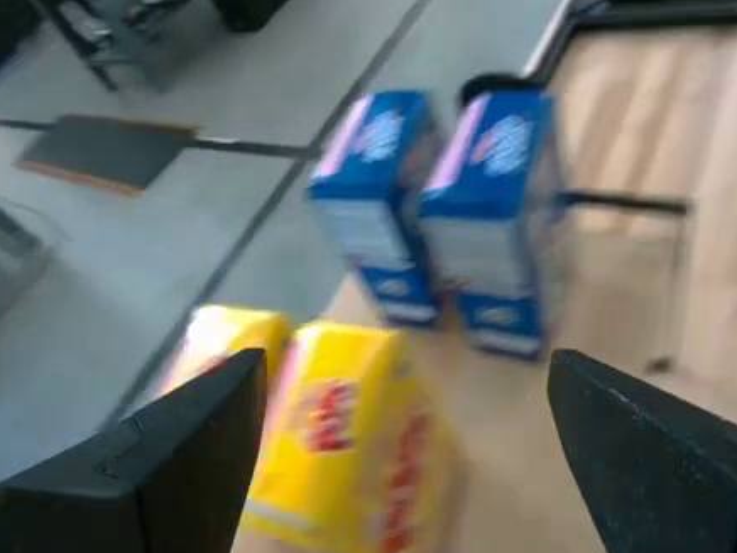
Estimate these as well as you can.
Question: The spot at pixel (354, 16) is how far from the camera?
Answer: 9.9 feet

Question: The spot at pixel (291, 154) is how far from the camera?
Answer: 7.9 feet

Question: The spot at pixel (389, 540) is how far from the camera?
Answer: 0.7 feet

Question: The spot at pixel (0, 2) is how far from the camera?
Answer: 14.1 feet

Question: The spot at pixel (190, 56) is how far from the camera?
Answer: 11.6 feet

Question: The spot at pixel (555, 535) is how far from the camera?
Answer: 0.8 feet

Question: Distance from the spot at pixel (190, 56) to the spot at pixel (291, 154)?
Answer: 5.4 feet

